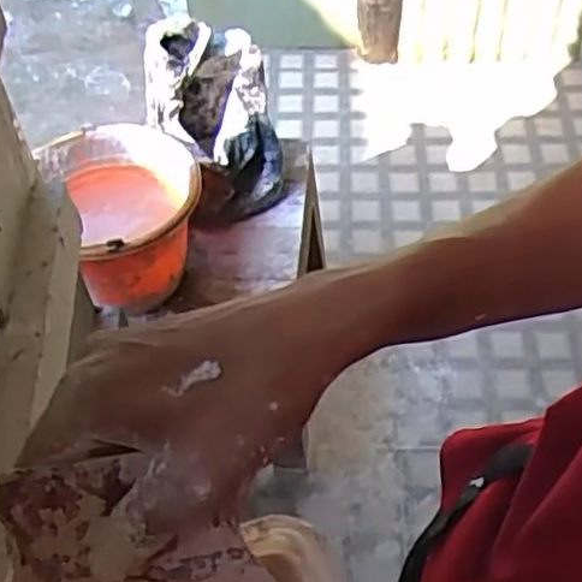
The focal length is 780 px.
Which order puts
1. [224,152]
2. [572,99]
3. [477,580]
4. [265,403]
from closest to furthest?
1. [265,403]
2. [477,580]
3. [224,152]
4. [572,99]

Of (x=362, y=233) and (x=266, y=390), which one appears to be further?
(x=362, y=233)

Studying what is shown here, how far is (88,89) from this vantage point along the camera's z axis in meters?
2.136

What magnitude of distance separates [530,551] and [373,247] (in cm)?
161.1

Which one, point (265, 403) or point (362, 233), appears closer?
point (265, 403)

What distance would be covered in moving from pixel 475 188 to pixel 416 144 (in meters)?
0.218

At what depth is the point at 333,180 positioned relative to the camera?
6.580 feet

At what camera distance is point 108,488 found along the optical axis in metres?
0.289

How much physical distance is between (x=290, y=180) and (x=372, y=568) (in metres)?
0.728

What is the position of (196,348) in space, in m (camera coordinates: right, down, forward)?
(-0.034, 0.020, 0.278)

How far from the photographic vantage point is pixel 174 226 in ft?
3.595

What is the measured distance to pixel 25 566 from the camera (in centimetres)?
29.0

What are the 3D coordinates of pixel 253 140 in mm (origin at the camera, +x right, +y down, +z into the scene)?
(-61, -244, 1284)

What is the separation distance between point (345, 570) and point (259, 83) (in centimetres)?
87.6

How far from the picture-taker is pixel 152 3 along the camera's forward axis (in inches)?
94.53

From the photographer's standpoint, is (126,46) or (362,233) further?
(126,46)

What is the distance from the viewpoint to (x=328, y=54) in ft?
7.518

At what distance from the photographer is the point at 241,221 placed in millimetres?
1328

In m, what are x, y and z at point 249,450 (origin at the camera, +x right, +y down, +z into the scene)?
(-0.014, 0.054, 0.265)

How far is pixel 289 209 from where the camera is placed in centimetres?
134.0

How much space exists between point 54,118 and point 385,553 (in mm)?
1398

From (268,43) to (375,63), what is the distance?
31.5 cm

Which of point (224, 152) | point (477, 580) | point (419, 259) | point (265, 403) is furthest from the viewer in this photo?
point (224, 152)
